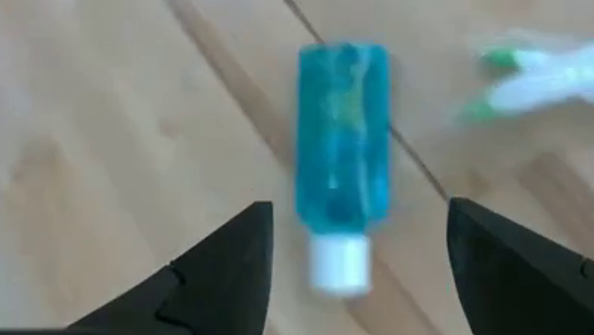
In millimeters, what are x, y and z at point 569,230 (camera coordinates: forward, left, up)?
(170, -97, -22)

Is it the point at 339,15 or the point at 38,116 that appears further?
the point at 38,116

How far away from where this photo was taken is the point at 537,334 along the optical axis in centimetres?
7.2

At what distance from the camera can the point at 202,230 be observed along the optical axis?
220 millimetres

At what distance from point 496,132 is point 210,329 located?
0.480 ft

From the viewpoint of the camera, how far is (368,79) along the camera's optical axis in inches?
7.00

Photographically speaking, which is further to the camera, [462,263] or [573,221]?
[573,221]

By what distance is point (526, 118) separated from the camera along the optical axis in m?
0.17

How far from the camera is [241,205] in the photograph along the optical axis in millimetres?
214

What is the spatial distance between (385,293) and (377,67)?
8.7 centimetres

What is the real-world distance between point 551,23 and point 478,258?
4.84 inches

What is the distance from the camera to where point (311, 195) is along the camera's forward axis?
0.594ft

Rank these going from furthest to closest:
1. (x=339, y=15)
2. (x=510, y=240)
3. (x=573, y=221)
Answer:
(x=339, y=15) > (x=573, y=221) > (x=510, y=240)

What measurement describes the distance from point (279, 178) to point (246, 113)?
0.104 feet

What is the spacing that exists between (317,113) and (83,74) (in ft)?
0.43

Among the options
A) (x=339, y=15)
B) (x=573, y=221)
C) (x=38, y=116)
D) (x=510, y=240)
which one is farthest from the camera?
(x=38, y=116)

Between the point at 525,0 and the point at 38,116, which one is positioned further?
the point at 38,116

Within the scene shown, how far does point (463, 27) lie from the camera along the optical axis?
182 mm

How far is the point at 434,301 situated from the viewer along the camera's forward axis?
0.19m

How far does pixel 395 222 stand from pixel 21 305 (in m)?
0.19

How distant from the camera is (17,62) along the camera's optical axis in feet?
0.84

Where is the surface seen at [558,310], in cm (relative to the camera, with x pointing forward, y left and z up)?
(6.6, -3.6, -2.0)

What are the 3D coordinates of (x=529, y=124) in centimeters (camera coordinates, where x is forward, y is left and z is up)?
(17.4, -8.5, 1.6)
